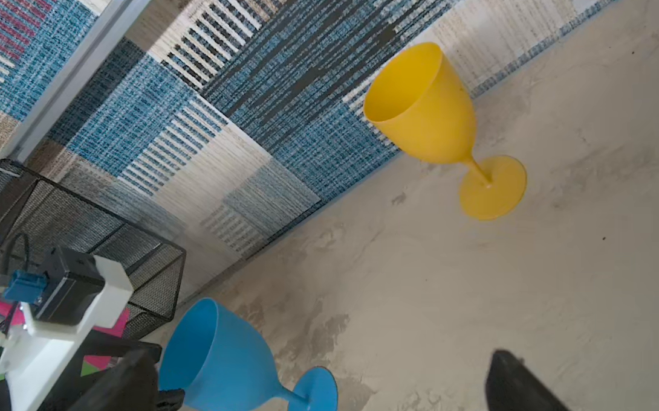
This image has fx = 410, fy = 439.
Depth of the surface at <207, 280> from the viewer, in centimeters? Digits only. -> 82.1
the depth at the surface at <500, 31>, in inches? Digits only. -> 19.6
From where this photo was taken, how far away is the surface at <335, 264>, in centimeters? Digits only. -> 56.7
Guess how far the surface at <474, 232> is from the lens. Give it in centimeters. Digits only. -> 43.7
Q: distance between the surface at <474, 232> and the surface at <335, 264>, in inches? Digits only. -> 7.8
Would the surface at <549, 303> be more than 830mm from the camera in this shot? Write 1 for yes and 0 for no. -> 0
